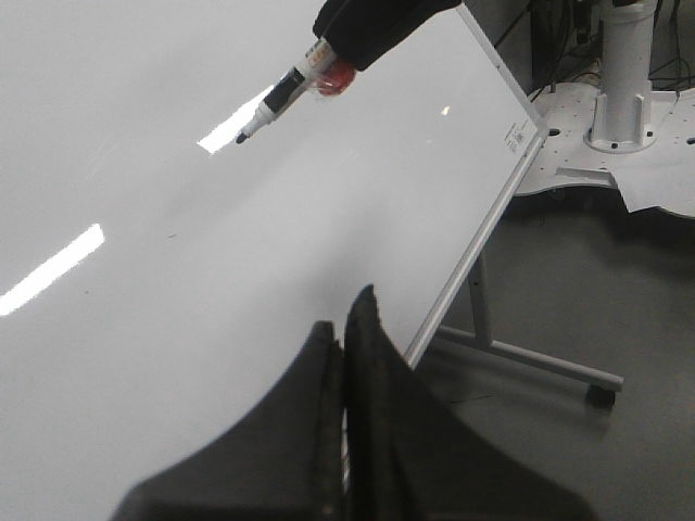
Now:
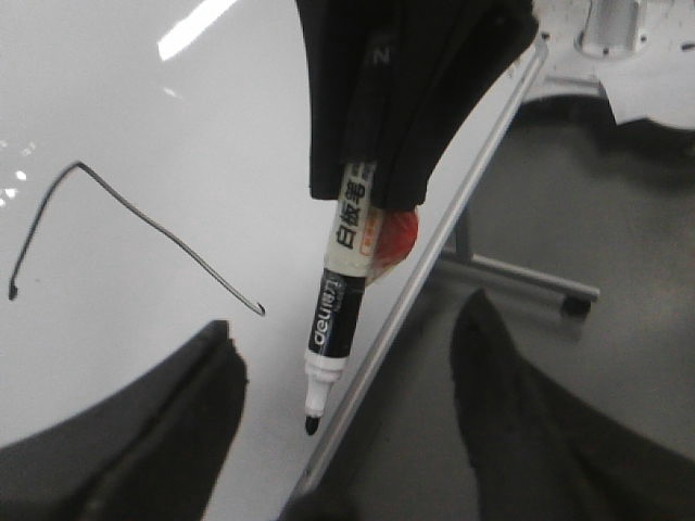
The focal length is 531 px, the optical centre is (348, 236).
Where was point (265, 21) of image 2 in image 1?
hidden
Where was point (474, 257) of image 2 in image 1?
[492, 343]
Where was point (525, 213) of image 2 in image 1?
[543, 300]
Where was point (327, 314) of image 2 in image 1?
moved
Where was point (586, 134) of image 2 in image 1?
[601, 224]
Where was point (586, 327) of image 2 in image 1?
[612, 419]
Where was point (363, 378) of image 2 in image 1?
hidden
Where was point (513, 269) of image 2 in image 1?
[532, 355]
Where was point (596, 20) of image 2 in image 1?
[603, 116]
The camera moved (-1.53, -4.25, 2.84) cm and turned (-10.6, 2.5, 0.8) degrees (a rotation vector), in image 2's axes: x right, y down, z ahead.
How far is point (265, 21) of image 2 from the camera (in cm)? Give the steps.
Same point in image 1: hidden, so can't triangulate
Depth ≈ 42.0 cm
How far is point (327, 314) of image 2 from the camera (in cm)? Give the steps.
Same point in image 1: it moved, so can't triangulate
Depth ≈ 16.7 cm
